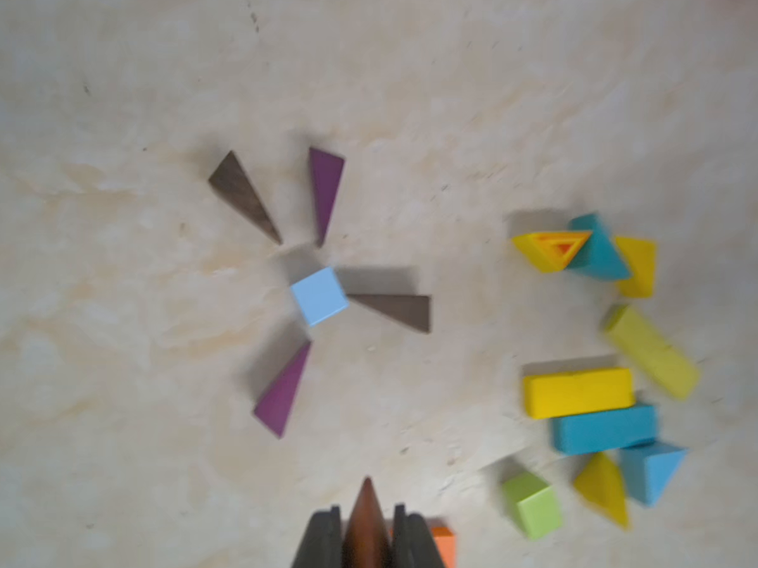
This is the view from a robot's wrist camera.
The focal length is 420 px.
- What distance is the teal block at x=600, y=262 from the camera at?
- 32.9 centimetres
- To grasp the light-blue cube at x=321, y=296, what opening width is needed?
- 3.1 centimetres
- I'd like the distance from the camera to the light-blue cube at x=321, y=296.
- 28.8 centimetres
